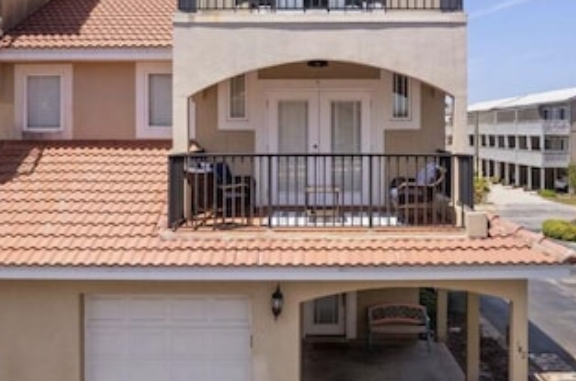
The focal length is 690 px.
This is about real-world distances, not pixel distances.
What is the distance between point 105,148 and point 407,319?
7.94 m

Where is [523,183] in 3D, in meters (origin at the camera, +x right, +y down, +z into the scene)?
(23.81, -0.79, 69.46)

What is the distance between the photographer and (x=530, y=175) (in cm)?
6746

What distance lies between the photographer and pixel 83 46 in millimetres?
14653

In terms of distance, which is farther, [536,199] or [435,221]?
[536,199]

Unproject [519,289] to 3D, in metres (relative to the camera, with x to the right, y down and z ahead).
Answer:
(3.51, 1.49, 10.52)

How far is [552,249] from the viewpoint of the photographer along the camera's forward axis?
10.5 m

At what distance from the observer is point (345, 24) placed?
12.0m

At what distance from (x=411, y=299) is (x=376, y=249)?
22.1 feet

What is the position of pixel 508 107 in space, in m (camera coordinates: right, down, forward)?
(23.29, -8.76, 71.90)

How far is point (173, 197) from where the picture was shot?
11.3 meters

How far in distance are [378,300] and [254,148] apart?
17.1 feet

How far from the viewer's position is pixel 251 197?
1224 cm

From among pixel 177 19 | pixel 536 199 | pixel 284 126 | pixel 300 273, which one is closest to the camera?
pixel 300 273

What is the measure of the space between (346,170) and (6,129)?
24.5ft

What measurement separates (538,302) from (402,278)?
44.8 feet

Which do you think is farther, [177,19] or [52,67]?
[52,67]

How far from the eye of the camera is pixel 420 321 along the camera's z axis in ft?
54.8

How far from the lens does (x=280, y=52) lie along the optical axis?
1215cm

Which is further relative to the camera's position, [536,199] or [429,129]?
[536,199]

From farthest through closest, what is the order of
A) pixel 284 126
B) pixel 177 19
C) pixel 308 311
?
pixel 308 311 > pixel 284 126 > pixel 177 19

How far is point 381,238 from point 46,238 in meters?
5.28

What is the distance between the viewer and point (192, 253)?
1063 cm
